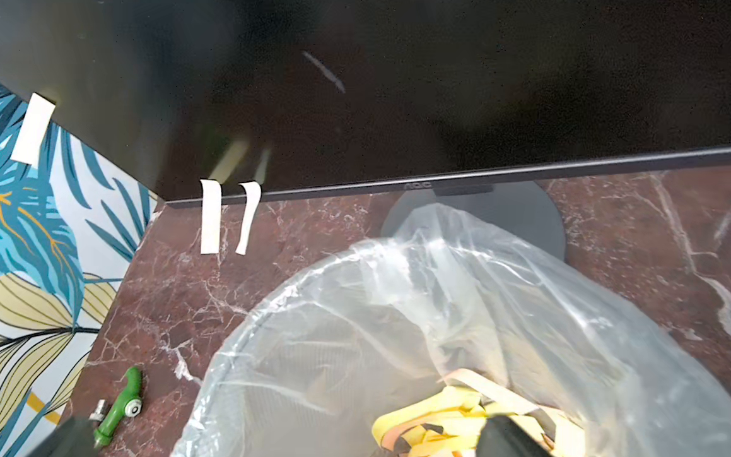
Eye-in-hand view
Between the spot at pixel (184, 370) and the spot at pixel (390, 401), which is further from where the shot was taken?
the spot at pixel (184, 370)
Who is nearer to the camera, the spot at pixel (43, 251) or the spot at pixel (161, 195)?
the spot at pixel (161, 195)
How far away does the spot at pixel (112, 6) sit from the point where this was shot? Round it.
23cm
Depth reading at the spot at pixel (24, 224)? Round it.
61cm
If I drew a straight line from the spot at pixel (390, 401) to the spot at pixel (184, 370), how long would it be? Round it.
35cm
